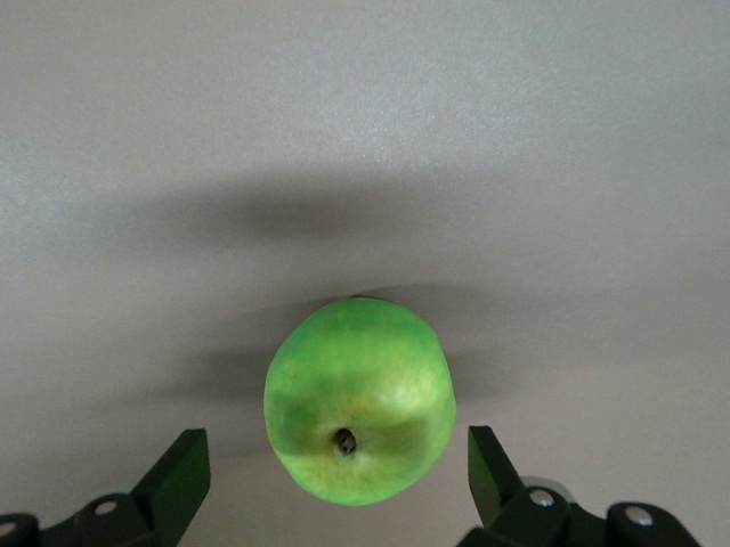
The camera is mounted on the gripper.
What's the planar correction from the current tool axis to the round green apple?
Right 0.8 centimetres; up 1.5 centimetres

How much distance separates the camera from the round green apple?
Around 15.6 centimetres

